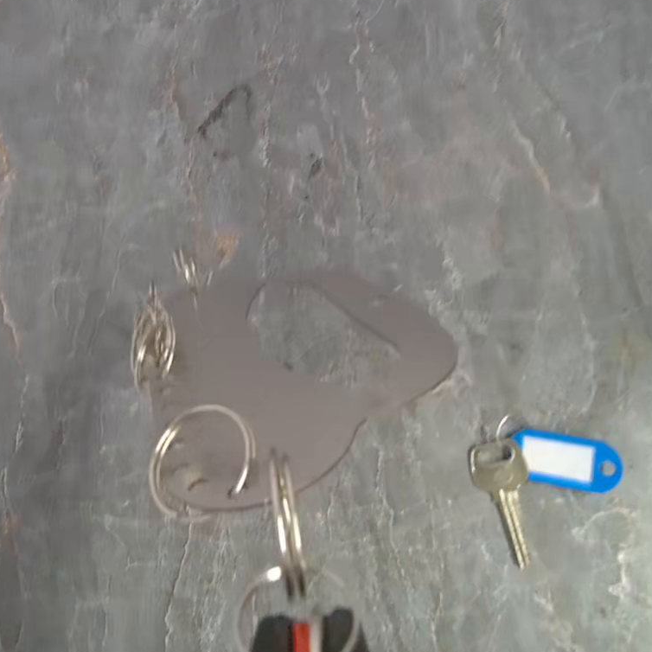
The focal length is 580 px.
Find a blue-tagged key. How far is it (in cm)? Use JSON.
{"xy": [565, 461], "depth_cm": 26.5}
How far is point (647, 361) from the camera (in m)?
0.277
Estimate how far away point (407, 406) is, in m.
0.290
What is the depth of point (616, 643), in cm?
25.0
